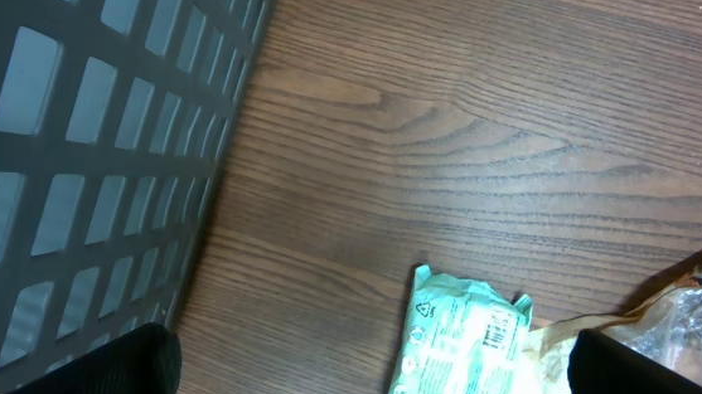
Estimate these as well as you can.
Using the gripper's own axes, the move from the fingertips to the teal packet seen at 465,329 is 62 millimeters right, 112 millimeters down and 126 millimeters forward.
